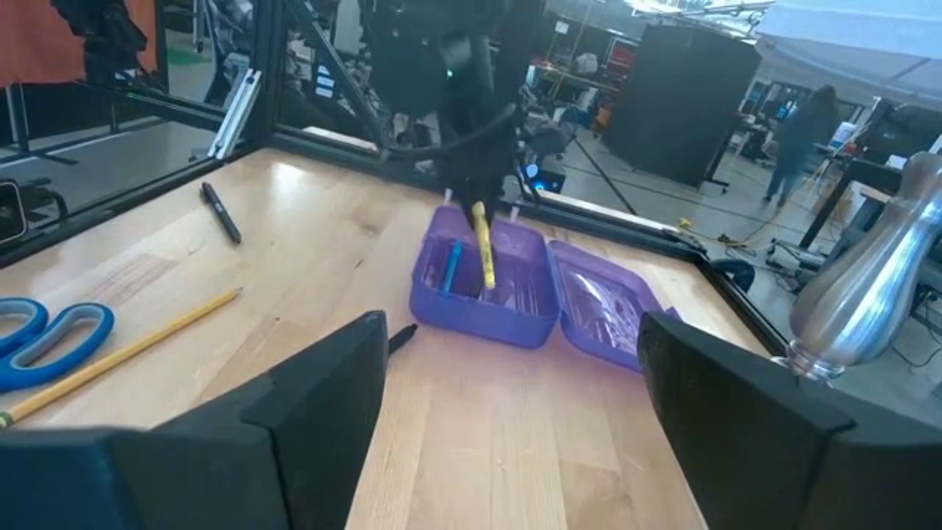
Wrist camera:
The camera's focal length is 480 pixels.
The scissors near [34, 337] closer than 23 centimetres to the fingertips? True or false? False.
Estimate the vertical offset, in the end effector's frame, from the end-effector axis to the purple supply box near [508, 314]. Down by 12.8 centimetres.
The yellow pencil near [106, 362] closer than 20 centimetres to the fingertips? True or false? False.
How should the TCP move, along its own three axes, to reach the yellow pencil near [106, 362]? Left by 23.2 centimetres, down by 10.2 centimetres, forward by 15.2 centimetres.
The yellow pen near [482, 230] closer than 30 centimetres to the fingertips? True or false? False.
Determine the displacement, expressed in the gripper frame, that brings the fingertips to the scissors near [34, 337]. Left by 27.4 centimetres, down by 8.7 centimetres, forward by 15.6 centimetres.
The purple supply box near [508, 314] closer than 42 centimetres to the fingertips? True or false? True.
